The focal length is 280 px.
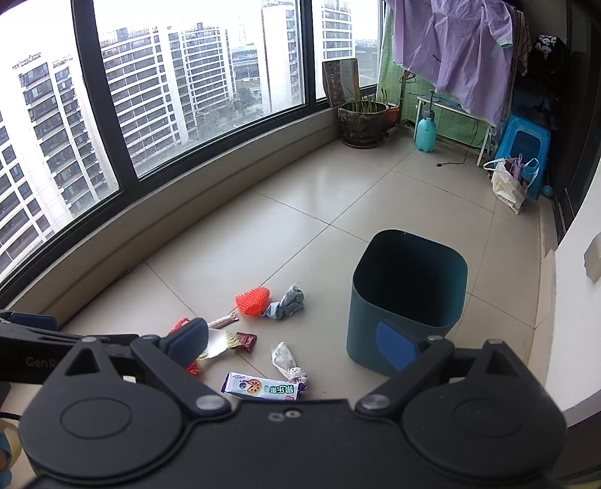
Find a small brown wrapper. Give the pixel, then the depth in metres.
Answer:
(246, 341), 0.658 metres

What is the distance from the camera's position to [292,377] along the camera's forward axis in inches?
23.01

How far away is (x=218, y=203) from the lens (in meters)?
1.092

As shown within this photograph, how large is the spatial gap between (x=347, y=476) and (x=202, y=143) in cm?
113.3

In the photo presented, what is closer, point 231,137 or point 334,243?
point 334,243

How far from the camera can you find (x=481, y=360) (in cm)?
6.5

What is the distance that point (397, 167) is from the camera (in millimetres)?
1269

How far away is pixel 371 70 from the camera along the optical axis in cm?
159.8

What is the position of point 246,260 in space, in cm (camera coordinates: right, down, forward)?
(-16.4, 1.2, 88.2)

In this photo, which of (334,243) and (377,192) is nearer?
(334,243)

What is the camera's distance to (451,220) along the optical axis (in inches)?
38.34

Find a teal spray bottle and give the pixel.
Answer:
(426,134)

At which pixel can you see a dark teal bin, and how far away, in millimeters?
[408,301], 613 millimeters

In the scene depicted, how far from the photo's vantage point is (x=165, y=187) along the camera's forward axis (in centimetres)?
87.7

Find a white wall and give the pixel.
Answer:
(579,301)

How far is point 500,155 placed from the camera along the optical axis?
45.21 inches

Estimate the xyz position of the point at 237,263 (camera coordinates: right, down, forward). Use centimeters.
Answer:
(-18.9, 2.4, 87.3)

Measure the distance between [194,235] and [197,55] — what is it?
68.8 centimetres

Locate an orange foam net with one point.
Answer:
(254, 300)

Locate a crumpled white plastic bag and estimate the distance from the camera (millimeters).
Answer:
[287, 361], 623 millimeters

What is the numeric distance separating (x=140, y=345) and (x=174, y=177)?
0.995 m

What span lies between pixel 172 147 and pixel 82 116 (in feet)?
1.263
